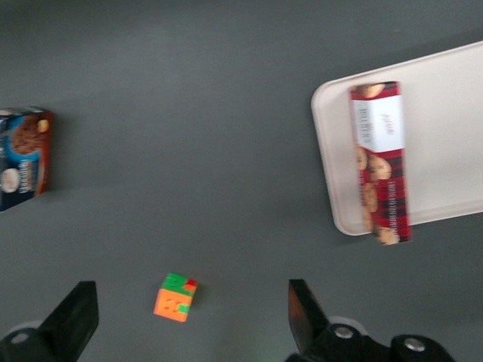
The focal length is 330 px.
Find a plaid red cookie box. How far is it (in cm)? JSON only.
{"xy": [376, 103], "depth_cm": 42.7}
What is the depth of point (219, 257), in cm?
61.2
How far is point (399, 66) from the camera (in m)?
0.50
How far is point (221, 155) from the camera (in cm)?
56.4
